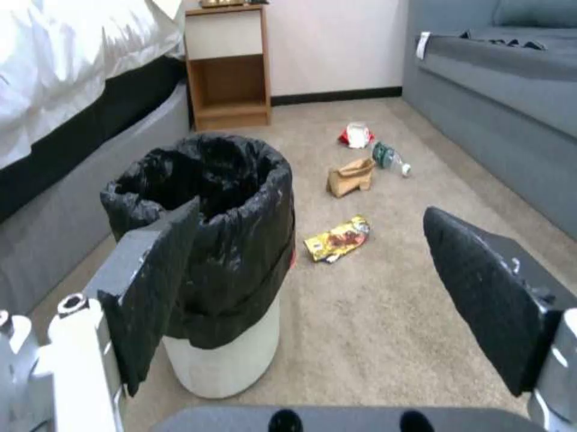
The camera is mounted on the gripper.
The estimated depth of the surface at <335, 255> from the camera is 74 cm.
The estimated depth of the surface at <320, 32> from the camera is 171 cm.
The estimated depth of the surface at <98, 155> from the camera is 82 cm.
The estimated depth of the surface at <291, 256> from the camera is 47 cm.
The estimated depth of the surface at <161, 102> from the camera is 127 cm.
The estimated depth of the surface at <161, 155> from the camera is 51 cm.
